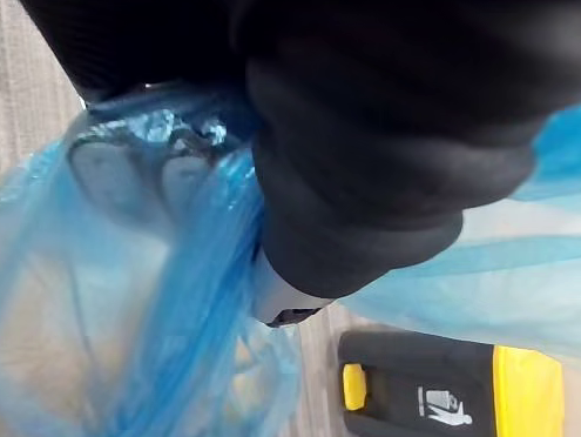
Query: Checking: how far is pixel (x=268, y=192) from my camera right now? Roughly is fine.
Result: 8 centimetres
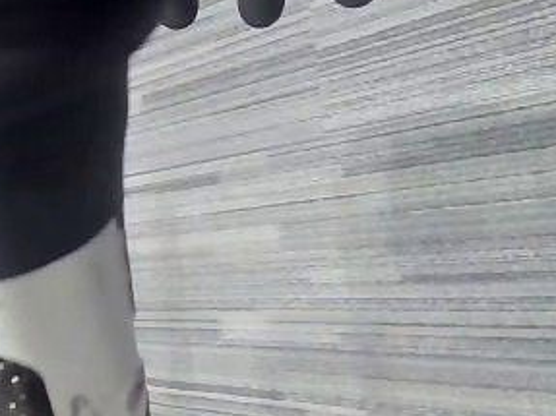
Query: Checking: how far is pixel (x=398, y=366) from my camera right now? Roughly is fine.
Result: 64 centimetres
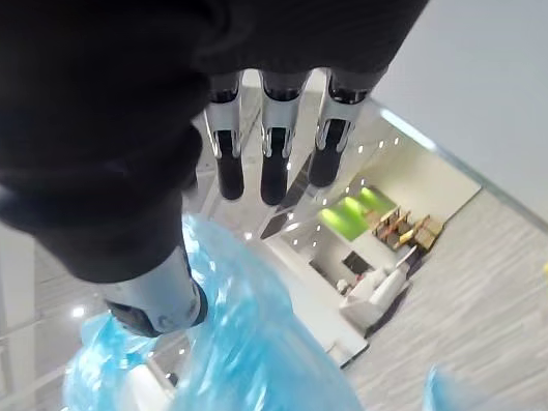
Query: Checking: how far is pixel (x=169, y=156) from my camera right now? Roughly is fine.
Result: 6 centimetres
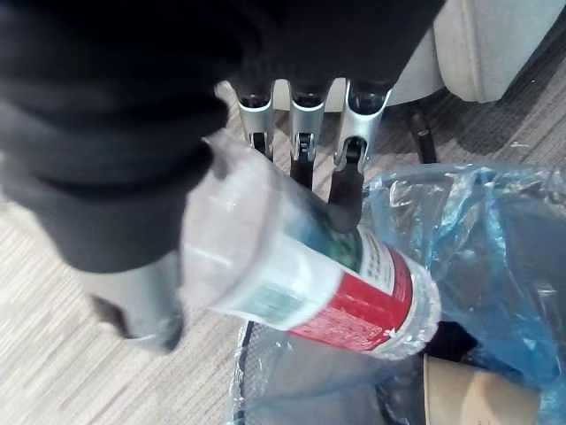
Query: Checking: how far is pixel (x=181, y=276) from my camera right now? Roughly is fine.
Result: 7 centimetres
